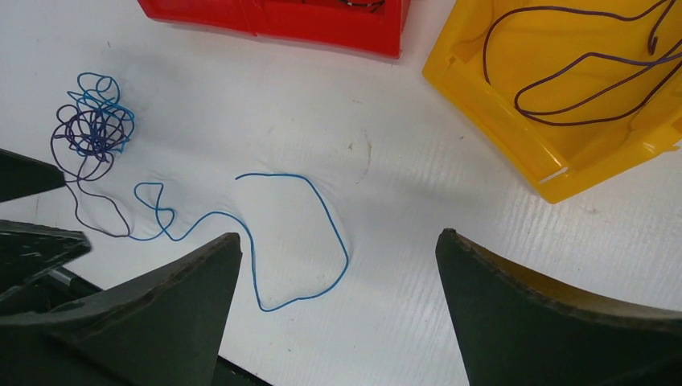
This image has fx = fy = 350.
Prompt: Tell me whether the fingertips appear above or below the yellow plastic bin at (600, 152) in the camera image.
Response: Below.

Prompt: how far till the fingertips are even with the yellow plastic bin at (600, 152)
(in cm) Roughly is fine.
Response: About 5 cm.

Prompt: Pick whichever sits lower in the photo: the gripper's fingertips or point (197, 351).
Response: Point (197, 351).

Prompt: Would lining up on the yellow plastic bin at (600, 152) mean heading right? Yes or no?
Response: Yes.

